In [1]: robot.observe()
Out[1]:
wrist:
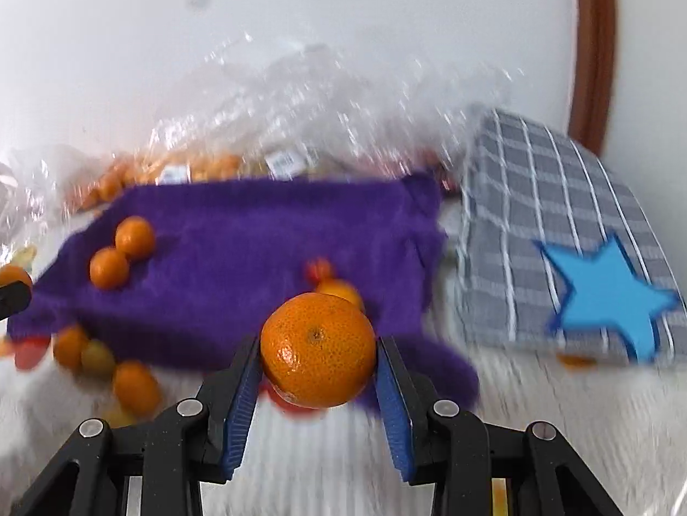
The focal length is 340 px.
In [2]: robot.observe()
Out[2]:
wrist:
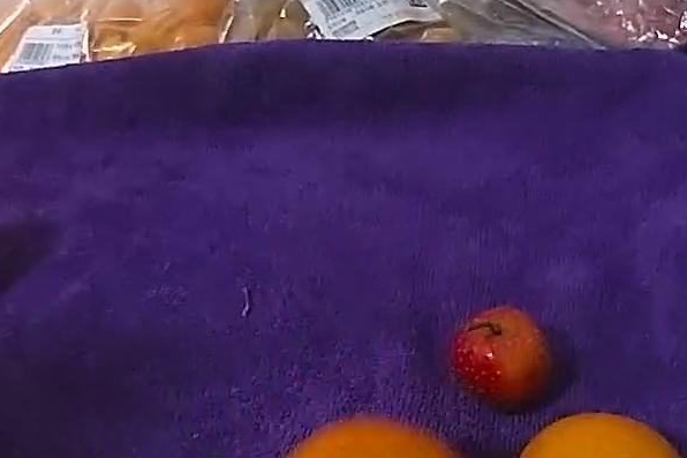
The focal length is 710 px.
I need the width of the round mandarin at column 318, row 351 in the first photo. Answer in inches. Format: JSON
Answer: {"result_in": 1.5}
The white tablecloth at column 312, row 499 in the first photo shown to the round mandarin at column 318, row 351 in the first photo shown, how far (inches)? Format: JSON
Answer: {"result_in": 4.0}
